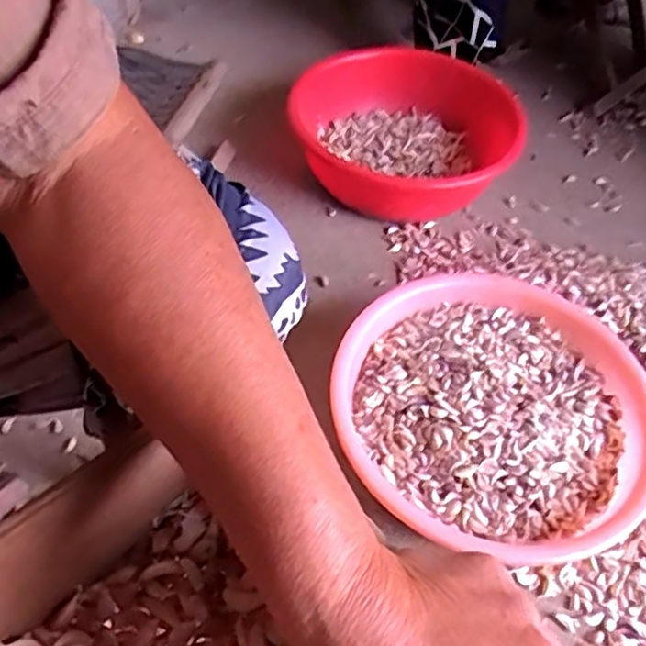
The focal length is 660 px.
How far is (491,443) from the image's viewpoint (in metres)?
0.705

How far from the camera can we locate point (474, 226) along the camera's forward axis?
3.521 feet

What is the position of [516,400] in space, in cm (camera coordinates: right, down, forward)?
(21.5, 8.6, 73.3)

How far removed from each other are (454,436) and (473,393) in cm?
5.9

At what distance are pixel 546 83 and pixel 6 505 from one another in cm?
120.7

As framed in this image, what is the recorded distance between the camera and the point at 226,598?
0.378 meters

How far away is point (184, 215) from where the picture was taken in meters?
0.280

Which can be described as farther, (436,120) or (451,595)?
(436,120)

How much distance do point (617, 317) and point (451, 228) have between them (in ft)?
0.969

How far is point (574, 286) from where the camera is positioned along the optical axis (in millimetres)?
929

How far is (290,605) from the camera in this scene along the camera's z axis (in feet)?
0.810

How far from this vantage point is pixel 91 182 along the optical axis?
0.271 metres

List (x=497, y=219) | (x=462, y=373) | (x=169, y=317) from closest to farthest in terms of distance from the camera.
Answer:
(x=169, y=317), (x=462, y=373), (x=497, y=219)

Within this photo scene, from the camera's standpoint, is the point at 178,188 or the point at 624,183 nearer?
the point at 178,188

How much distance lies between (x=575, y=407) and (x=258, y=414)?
57.8 centimetres

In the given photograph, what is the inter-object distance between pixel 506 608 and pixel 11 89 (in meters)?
0.277

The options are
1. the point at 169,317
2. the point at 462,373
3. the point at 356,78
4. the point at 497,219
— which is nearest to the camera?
the point at 169,317

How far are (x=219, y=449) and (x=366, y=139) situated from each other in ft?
3.204

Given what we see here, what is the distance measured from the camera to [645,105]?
54.36 inches

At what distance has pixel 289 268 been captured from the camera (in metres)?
0.374

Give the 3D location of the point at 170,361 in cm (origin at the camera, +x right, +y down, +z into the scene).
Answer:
(-6.2, 1.6, 26.5)

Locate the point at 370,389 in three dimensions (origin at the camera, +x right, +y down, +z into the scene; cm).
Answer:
(5.5, 7.7, 76.3)

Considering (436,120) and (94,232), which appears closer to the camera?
(94,232)
